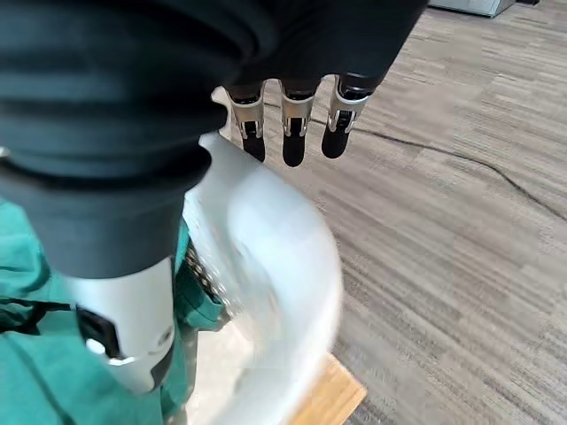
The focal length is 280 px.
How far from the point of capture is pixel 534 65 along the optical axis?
3.652 ft

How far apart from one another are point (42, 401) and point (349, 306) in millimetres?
506

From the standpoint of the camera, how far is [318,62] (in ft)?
0.294

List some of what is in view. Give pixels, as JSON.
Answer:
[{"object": "teal cloth", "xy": [35, 390]}]

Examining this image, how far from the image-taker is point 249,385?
109mm

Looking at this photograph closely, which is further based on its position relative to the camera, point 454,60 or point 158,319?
point 454,60

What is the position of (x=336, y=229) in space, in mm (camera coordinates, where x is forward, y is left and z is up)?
(670, -158, -9)

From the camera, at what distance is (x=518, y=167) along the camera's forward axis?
0.763 m

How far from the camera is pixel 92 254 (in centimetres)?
5.0

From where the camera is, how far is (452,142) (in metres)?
0.838

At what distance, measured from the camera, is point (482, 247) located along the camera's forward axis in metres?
0.617

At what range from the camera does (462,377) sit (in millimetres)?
464

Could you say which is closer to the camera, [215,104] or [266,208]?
[215,104]

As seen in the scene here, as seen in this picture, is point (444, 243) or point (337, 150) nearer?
point (337, 150)

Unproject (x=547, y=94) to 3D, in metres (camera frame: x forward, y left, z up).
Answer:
(0.981, -0.990, 0.471)

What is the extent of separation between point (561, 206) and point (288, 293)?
3.014 feet

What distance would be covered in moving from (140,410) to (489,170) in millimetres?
945

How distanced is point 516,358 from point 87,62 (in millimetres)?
674
